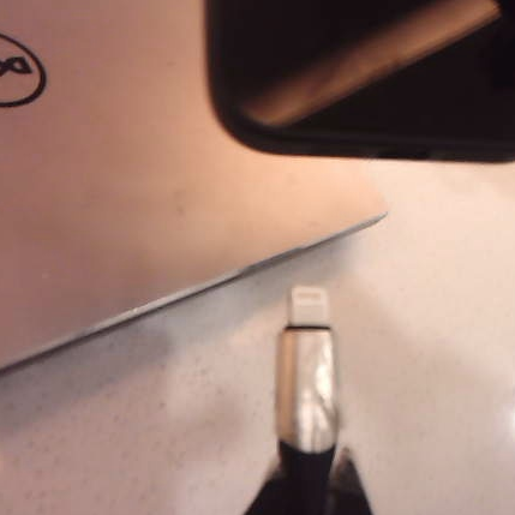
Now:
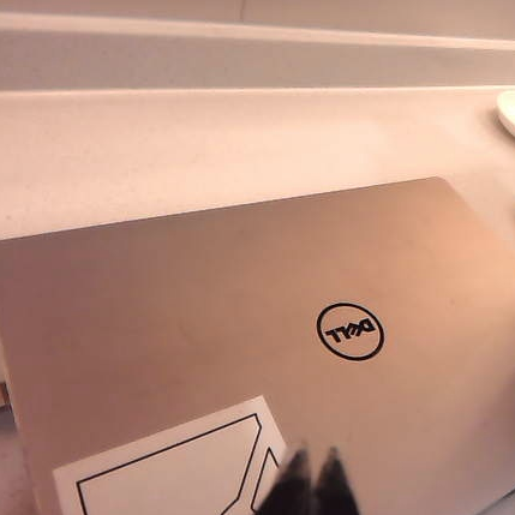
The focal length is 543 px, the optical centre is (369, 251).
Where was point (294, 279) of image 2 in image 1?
out of view
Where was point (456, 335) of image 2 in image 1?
[164, 105]
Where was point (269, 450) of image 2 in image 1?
out of view
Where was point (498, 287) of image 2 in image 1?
hidden
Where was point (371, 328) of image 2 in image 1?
[26, 70]
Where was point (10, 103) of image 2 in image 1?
out of view
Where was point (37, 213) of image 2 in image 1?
out of view
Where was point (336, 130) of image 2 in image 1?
out of view
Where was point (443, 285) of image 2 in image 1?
[160, 44]
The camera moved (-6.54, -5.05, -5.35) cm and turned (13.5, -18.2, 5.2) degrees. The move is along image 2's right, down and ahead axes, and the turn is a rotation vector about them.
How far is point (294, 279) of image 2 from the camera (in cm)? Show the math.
In image 1: out of view, so can't triangulate
Estimated depth ≈ 32.4 cm
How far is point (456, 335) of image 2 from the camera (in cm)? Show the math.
In image 1: (164, 105)
Lens distortion: small
Corrected for the turn = (164, 105) rotated by (-13.5, 18.2, -5.2) degrees = (344, 252)
Disparity in x = 344 − 456 = -112 px
Pixels from centre = 344 − 369 = -25 px
Depth = (focal length × move right − pixels from centre × move ahead) ÷ disparity = (543 × (-6.54) − (-25) × (-5.35)) ÷ (-112) = (-3551.22 − 133.75) ÷ (-112) = -3684.97 ÷ (-112) = 32.9 cm
